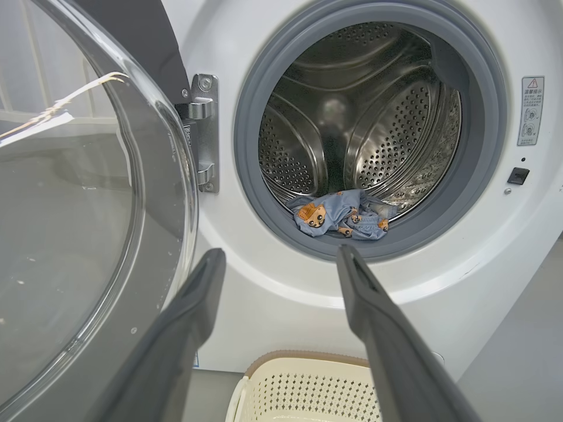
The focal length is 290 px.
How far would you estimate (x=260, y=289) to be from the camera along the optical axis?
414mm

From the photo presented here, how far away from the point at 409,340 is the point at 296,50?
279mm

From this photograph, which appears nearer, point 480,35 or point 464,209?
point 480,35

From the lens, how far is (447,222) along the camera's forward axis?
0.37 m

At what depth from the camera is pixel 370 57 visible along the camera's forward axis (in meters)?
0.52

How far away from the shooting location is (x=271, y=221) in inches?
14.81

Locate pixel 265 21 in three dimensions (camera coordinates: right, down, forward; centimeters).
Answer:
(-1.5, -17.8, 26.3)

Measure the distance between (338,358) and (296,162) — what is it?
0.39 meters

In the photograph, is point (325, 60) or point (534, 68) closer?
point (534, 68)

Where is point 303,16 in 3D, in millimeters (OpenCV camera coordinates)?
(20, -182, 259)

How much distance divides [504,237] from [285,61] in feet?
1.17

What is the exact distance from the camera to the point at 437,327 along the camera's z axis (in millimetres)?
447

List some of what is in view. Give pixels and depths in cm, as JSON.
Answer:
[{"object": "clothes", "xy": [342, 213], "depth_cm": 43.6}]

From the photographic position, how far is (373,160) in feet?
2.10

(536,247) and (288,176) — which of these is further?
(288,176)

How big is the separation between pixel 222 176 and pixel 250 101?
96mm

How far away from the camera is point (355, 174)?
2.169ft

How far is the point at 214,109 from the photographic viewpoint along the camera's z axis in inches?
11.84
